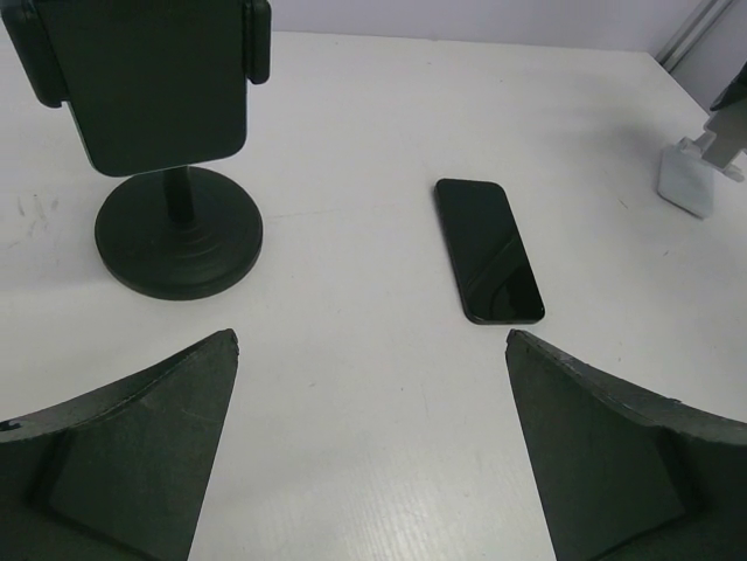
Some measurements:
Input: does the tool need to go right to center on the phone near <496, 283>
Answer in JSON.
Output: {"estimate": true}
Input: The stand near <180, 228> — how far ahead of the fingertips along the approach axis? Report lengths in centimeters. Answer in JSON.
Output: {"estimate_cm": 14.6}
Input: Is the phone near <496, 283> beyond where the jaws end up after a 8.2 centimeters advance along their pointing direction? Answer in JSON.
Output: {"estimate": true}
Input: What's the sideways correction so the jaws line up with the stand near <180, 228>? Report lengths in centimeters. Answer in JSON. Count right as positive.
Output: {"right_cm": -13.2}
